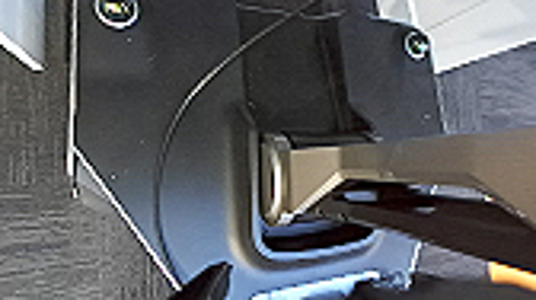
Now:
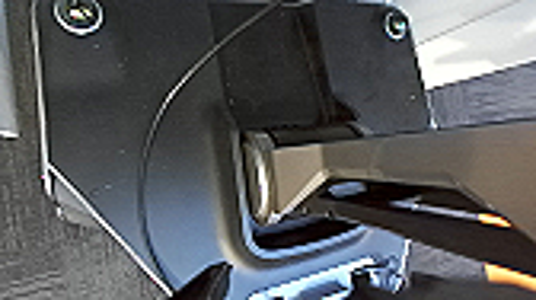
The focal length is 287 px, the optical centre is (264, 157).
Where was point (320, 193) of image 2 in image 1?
[336, 194]
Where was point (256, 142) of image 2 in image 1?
[274, 142]
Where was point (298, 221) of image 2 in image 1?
[308, 226]
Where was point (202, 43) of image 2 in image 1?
[227, 45]
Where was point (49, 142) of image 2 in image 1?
[76, 125]
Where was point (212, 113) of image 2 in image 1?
[232, 112]
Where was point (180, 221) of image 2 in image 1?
[192, 215]
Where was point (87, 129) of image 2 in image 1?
[113, 116]
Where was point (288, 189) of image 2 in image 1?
[303, 189]
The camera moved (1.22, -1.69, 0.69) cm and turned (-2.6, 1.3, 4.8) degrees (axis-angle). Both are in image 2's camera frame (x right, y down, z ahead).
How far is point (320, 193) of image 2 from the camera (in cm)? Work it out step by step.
In image 1: (336, 194)
Lens distortion: small
Corrected for the turn = (336, 194) rotated by (2.6, -1.3, -4.8) degrees = (331, 175)
Shift in y = 175 - 193 = -18 px
Pixels from centre = 175 - 157 = 18 px
Depth = (focal length * move down - pixels from centre * move ahead) / shift = (287 * (-1.69) - 18 * 0.69) / (-18) = (-485.03 - 12.42) / (-18) = -497.45 / (-18) = 27.6 cm
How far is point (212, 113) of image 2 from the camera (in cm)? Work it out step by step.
In image 1: (232, 112)
Lens distortion: small
Corrected for the turn = (232, 112) rotated by (2.6, -1.3, -4.8) degrees = (221, 102)
Shift in y = 102 - 113 = -11 px
Pixels from centre = 102 - 157 = -55 px
Depth = (focal length * move down - pixels from centre * move ahead) / shift = (287 * (-1.69) - (-55) * 0.69) / (-11) = (-485.03 - (-37.95)) / (-11) = -447.08 / (-11) = 40.6 cm
